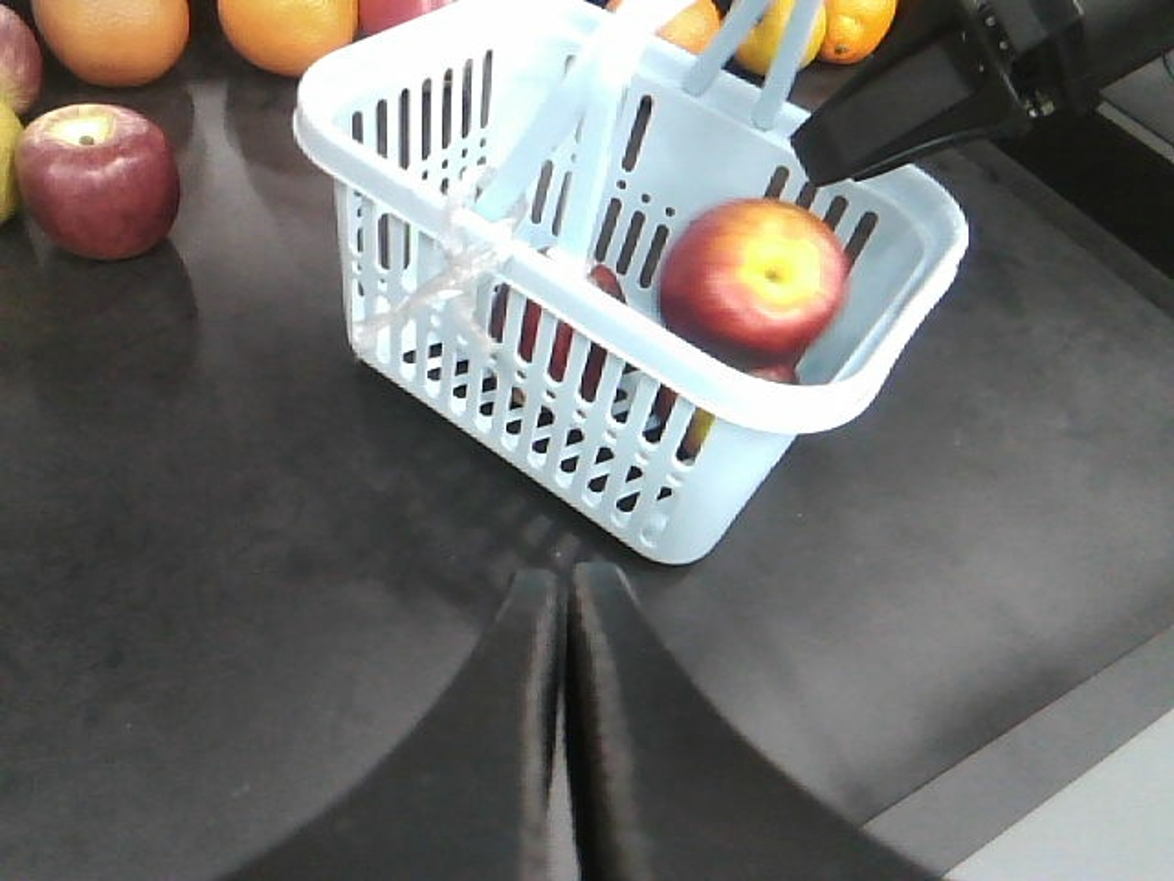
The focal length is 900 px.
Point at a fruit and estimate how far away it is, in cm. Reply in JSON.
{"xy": [756, 270], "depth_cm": 39.8}
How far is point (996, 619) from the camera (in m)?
0.453
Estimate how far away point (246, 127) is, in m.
0.621
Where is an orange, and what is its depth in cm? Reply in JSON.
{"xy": [283, 35], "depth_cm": 61.9}
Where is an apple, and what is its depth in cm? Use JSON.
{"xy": [96, 164], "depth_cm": 47.2}
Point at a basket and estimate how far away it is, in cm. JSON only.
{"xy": [589, 402], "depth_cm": 42.1}
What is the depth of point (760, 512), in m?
0.474
